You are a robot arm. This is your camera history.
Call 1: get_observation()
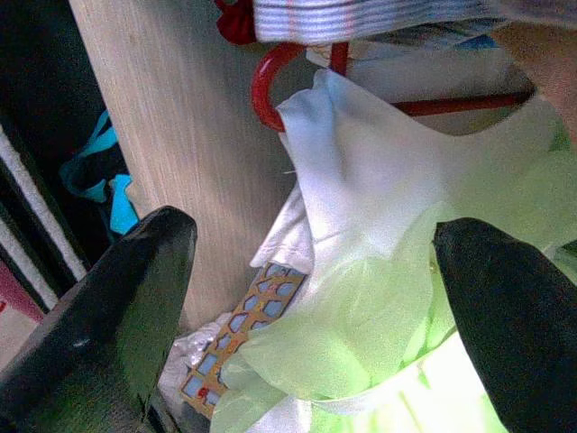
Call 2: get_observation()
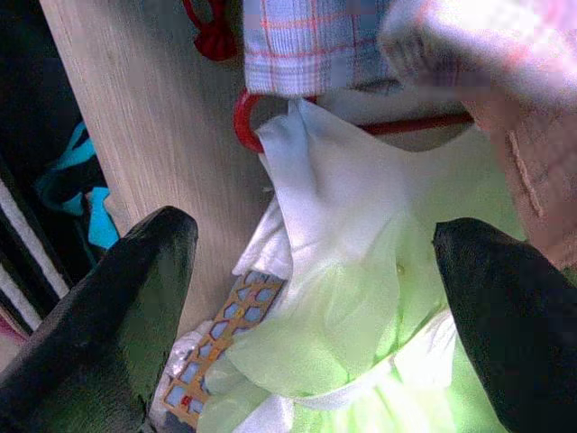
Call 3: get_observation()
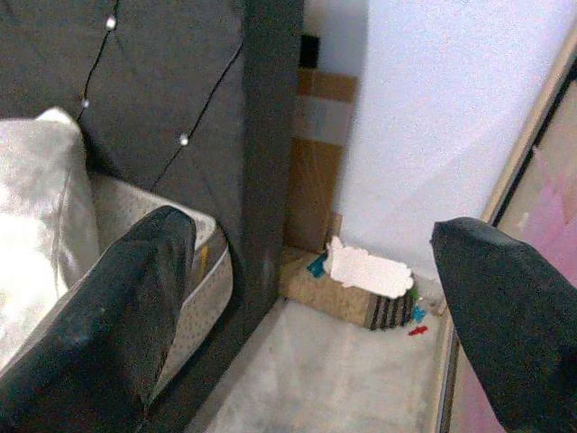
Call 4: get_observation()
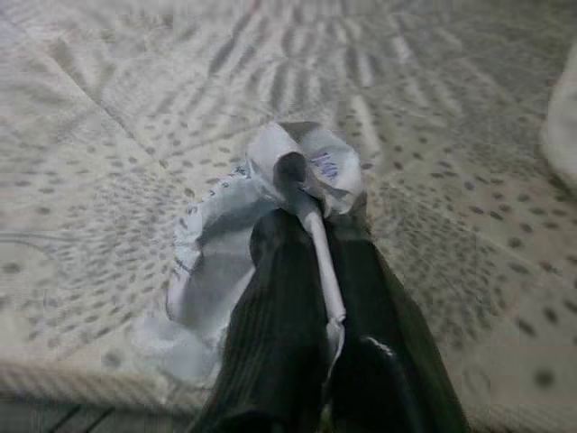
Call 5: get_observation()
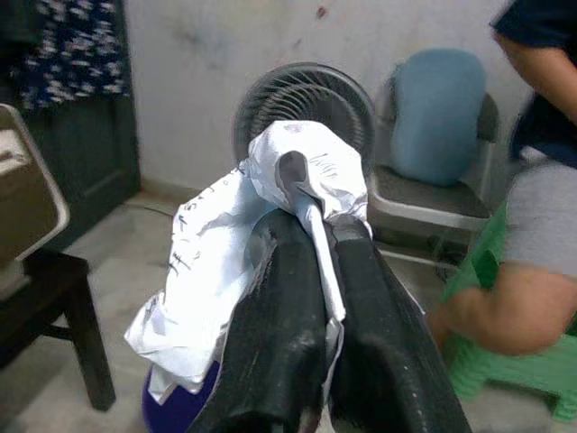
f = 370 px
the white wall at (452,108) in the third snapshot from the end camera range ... 34 inches
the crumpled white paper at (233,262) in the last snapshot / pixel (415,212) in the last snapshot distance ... 41 inches
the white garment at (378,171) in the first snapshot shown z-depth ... 7 inches
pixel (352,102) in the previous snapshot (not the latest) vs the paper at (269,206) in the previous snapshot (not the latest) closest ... the paper at (269,206) in the previous snapshot (not the latest)
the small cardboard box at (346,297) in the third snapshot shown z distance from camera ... 40 inches
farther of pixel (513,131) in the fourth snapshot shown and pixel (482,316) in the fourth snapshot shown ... pixel (513,131) in the fourth snapshot shown
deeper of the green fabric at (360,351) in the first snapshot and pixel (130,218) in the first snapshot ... pixel (130,218) in the first snapshot
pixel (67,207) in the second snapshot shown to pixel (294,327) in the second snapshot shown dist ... 15 inches
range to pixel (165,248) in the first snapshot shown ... 3 inches
